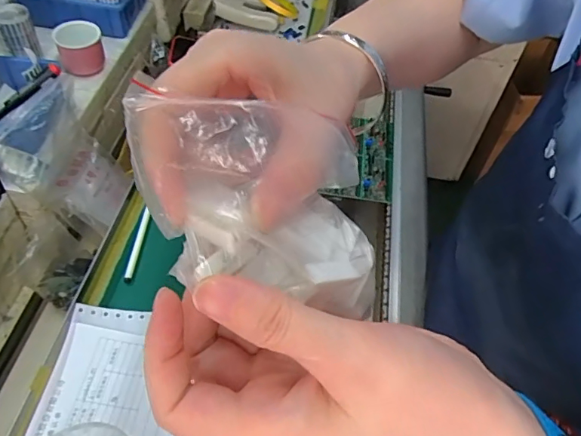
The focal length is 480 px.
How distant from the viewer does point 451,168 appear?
156.9cm

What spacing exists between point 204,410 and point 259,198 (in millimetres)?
72

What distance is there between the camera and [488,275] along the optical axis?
0.265 metres

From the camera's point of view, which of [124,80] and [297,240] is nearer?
[297,240]

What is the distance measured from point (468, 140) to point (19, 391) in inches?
53.68

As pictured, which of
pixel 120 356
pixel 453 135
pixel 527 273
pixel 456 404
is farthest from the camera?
pixel 453 135

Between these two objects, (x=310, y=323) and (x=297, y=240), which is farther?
(x=297, y=240)

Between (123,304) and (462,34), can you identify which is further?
(123,304)

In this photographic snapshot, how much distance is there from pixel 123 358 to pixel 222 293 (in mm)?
370

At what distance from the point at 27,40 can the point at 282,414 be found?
2.277 ft

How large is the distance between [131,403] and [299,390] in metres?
0.350

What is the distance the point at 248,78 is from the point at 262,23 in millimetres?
718

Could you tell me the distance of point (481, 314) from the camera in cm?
28.3

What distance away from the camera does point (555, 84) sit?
228 millimetres

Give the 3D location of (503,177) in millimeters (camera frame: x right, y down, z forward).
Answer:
(111, -21, 250)

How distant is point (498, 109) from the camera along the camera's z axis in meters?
1.456

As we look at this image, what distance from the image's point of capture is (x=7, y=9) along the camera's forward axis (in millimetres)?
646

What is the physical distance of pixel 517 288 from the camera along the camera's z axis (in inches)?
9.28

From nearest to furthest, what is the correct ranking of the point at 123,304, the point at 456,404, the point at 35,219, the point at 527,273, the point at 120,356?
the point at 456,404 → the point at 527,273 → the point at 120,356 → the point at 123,304 → the point at 35,219

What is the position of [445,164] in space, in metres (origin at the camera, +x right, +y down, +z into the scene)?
(0.501, -0.174, 1.556)

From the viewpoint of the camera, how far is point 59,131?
0.603 m

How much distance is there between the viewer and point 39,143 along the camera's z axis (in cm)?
58.2

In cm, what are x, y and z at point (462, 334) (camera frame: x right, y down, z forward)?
(12.0, 8.1, 33.5)
